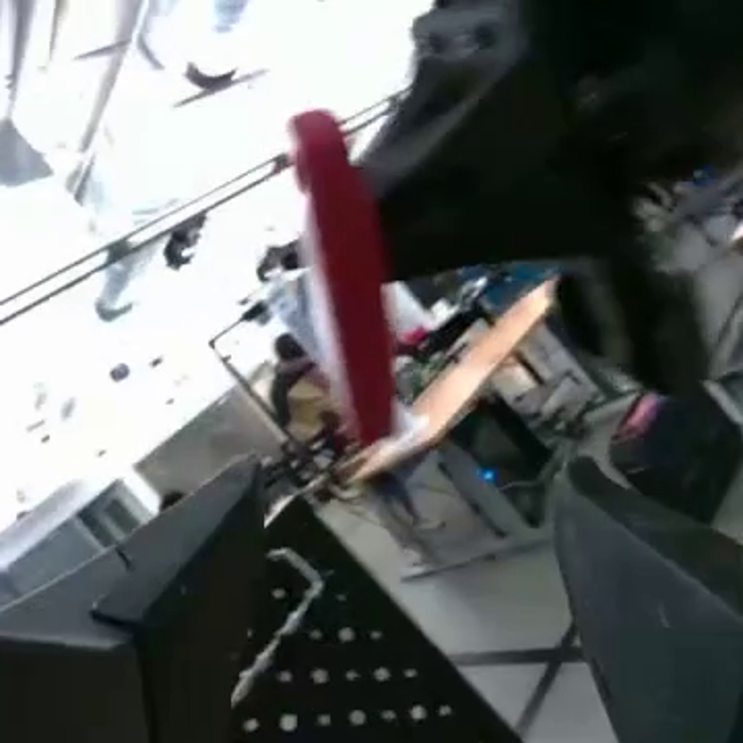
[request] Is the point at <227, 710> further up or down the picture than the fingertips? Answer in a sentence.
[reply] In the picture, the point at <227, 710> appears further down.
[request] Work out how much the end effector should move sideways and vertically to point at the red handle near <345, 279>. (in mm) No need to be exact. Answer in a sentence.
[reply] The sideways and vertical offset from the gripper's axis to the red handle near <345, 279> is 11 mm left and 25 mm up.
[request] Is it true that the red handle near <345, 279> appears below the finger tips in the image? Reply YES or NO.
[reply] NO.
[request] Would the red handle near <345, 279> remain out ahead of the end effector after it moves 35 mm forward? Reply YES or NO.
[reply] YES
